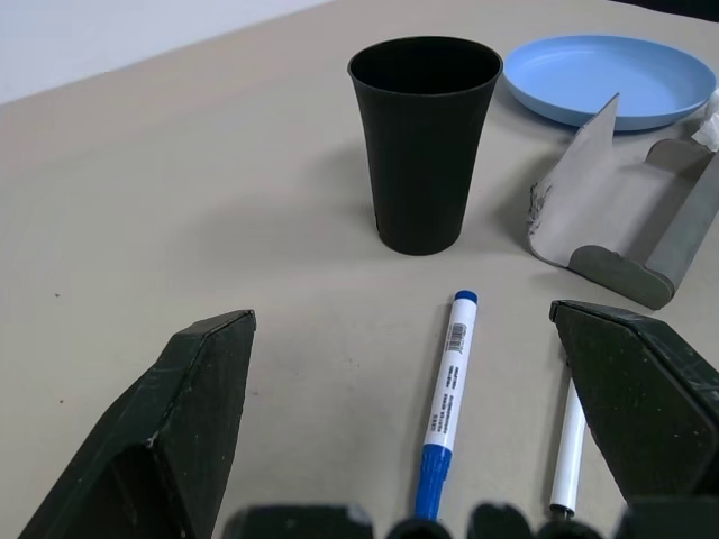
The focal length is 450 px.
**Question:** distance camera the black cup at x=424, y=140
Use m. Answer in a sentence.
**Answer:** Relative to the camera, the black cup at x=424, y=140 sits at a depth of 0.20 meters.

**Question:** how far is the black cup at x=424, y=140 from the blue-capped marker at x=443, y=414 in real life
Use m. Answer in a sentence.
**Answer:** Measured point to point, the blue-capped marker at x=443, y=414 and the black cup at x=424, y=140 are 0.12 meters apart.

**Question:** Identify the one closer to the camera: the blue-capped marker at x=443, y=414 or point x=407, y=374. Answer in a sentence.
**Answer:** Depth-wise, of the blue-capped marker at x=443, y=414 and point x=407, y=374, the nearer is the blue-capped marker at x=443, y=414.

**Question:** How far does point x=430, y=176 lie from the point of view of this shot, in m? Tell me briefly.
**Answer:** The camera depth at point x=430, y=176 is 0.22 meters.

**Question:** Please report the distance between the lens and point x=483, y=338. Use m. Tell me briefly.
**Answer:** The depth of point x=483, y=338 is 0.22 meters.

